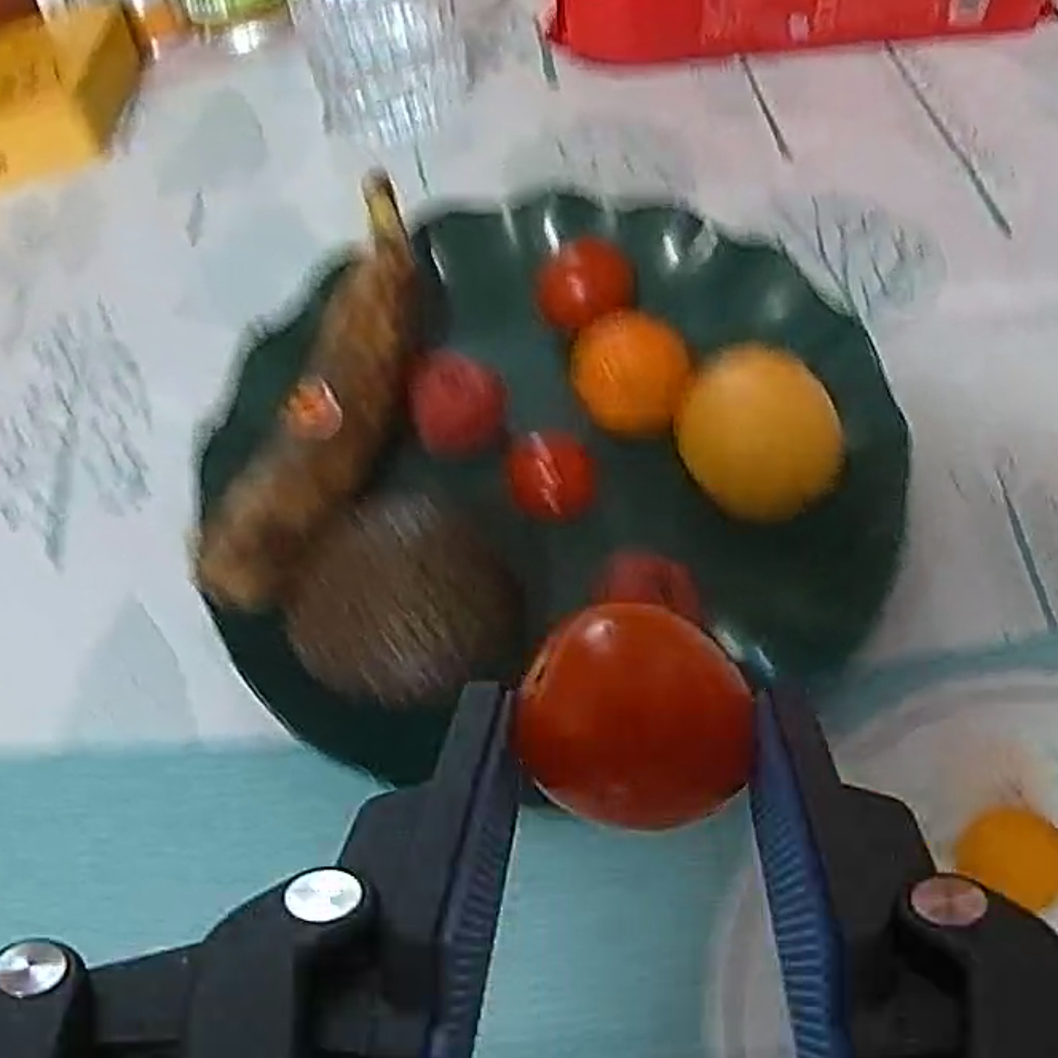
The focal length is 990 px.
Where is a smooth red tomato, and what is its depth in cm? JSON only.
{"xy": [637, 722], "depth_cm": 11.0}
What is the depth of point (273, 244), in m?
0.411
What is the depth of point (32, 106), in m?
0.416
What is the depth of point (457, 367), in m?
0.328
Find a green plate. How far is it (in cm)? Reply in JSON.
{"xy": [797, 592], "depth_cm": 30.5}
